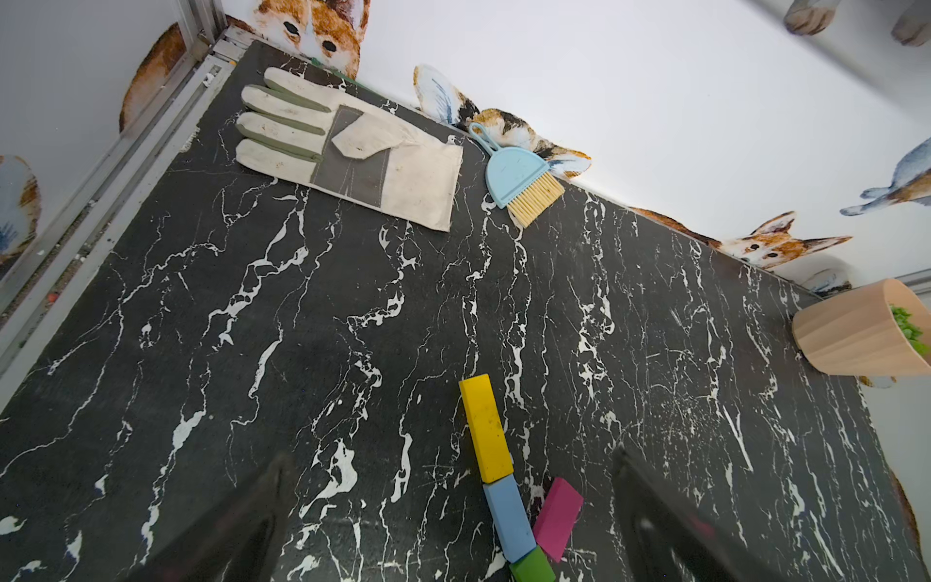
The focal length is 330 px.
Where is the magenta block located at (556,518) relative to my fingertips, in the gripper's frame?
Right 98 millimetres / down 242 millimetres / forward 121 millimetres

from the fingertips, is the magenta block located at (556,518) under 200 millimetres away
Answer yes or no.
No

